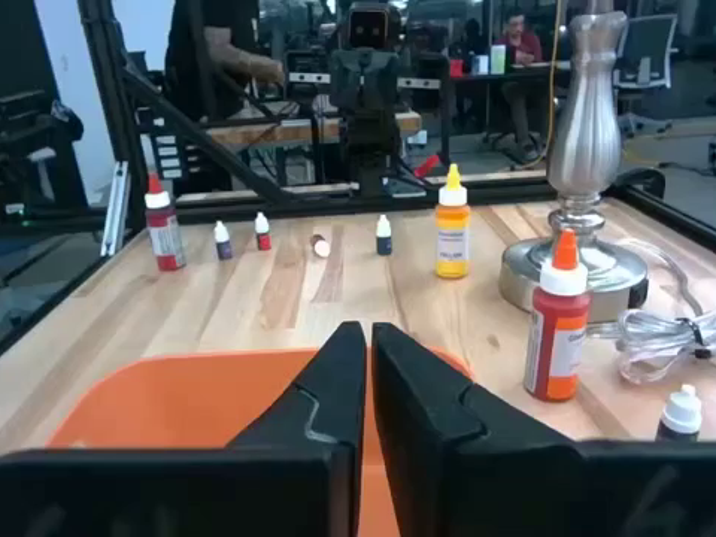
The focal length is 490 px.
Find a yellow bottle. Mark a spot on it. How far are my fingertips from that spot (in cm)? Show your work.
Where the fingertips would meet: at (375, 349), depth ≈ 10.9 cm
Yellow bottle: at (452, 209), depth ≈ 49.1 cm
Forward = object depth - fingertip depth = 49.1 - 10.9 = 38.2 cm
Right of the fingertips ≈ 11.5 cm
Down from the fingertips ≈ -7.6 cm
Straight-line distance = sqrt(forward^2 + right^2 + down^2) = sqrt(38.2^2 + 11.5^2 + (-7.6)^2) = 40.6 cm
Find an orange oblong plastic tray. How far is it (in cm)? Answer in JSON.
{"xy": [157, 407], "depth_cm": 28.0}
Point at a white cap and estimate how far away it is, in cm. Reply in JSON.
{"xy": [683, 407], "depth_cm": 26.6}
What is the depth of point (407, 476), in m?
0.078
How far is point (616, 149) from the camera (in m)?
0.399
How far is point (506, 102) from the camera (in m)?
3.594
